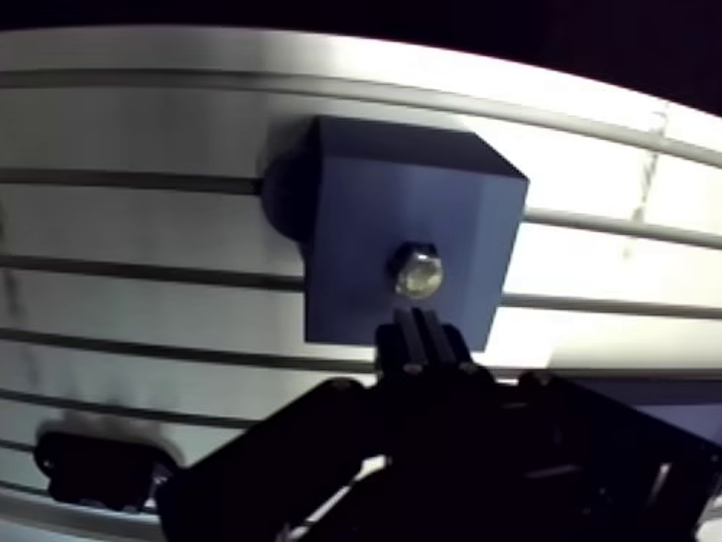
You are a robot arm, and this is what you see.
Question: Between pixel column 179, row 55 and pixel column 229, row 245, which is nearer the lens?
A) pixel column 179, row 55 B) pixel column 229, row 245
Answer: A) pixel column 179, row 55

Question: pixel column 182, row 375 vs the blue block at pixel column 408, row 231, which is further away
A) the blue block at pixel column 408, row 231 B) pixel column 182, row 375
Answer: B) pixel column 182, row 375

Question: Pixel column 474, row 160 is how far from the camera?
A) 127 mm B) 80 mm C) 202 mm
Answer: C) 202 mm

